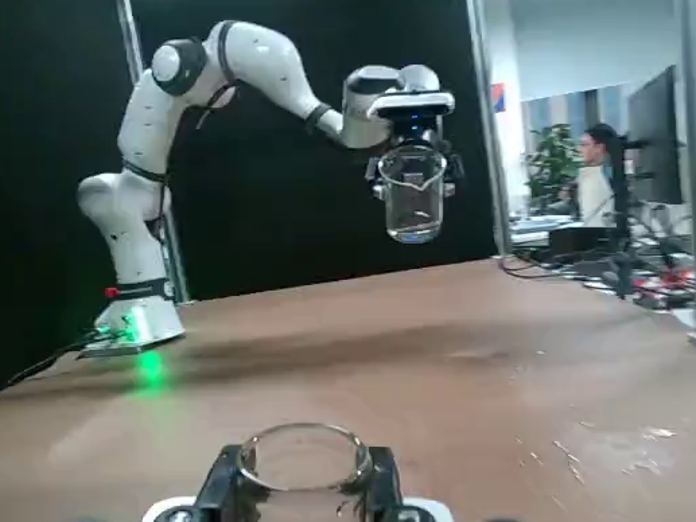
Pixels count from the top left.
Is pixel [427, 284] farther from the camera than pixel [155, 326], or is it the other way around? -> pixel [427, 284]
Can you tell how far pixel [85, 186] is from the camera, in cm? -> 106.6
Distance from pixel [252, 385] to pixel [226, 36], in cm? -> 59.0
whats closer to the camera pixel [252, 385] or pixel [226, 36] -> pixel [252, 385]
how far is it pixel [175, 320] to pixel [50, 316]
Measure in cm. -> 27.6
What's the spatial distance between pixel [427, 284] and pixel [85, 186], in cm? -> 89.2
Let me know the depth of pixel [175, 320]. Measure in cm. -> 123.0
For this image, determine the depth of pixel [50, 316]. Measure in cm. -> 116.7
